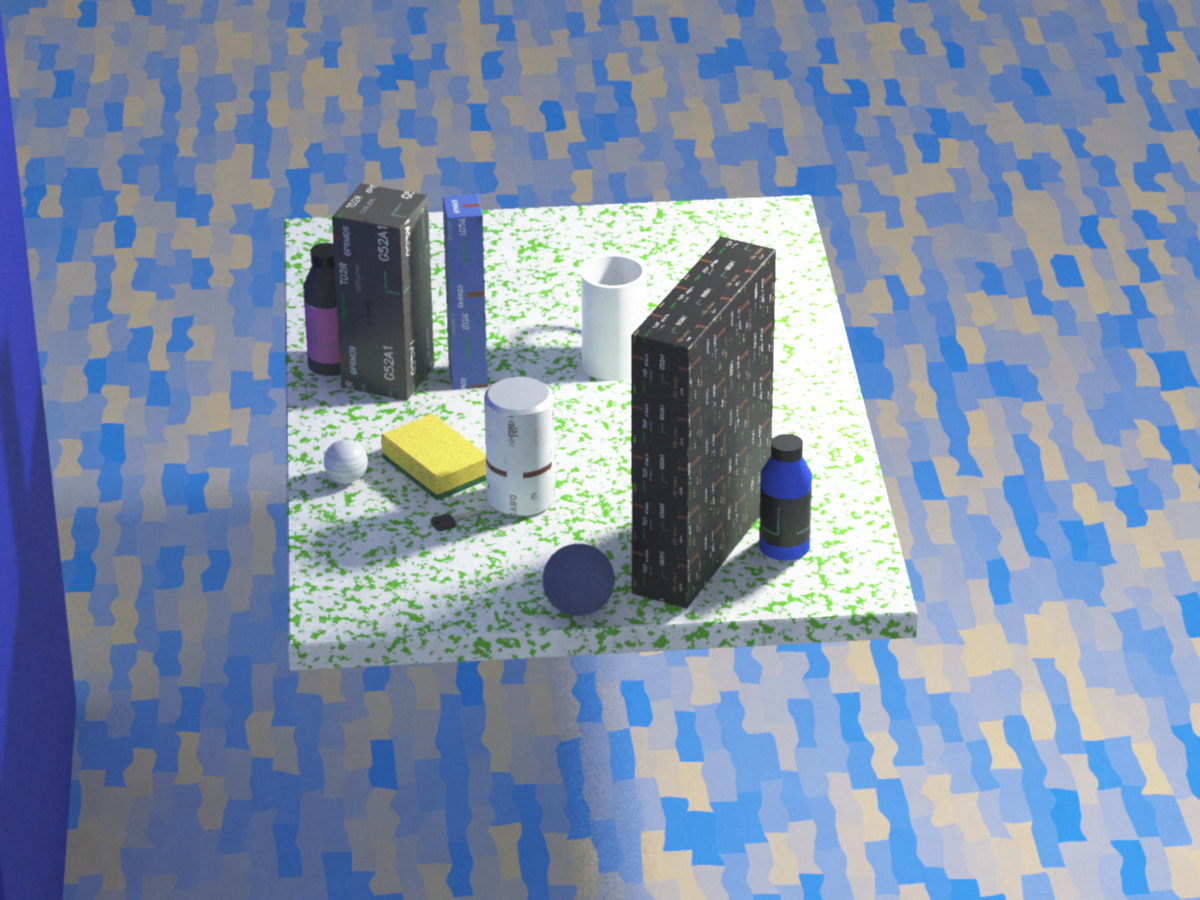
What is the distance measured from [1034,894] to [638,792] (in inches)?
18.61

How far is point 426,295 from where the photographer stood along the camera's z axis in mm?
3647

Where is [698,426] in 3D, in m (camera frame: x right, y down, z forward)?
(0.089, -0.021, 3.264)

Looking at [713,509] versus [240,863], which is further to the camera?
[240,863]

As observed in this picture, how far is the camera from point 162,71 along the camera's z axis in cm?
566.5

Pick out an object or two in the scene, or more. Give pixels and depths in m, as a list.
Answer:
- box [383, 291]: 3.590 m
- sponge [434, 456]: 3.517 m

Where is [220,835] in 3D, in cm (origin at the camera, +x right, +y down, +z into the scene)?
(-42.9, 43.6, 410.8)

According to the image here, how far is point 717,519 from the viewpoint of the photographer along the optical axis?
11.053 feet

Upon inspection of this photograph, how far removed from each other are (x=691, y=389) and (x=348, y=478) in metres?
0.440

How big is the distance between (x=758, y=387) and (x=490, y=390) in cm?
25.8

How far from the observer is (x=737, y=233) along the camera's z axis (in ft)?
12.890

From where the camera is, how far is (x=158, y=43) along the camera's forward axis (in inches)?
226.18

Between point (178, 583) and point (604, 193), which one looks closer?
point (178, 583)

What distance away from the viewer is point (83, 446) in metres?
4.778

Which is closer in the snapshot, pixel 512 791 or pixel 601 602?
pixel 601 602

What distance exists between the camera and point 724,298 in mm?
3266

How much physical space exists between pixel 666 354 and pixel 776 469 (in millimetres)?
218

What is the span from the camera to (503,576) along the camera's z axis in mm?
3398
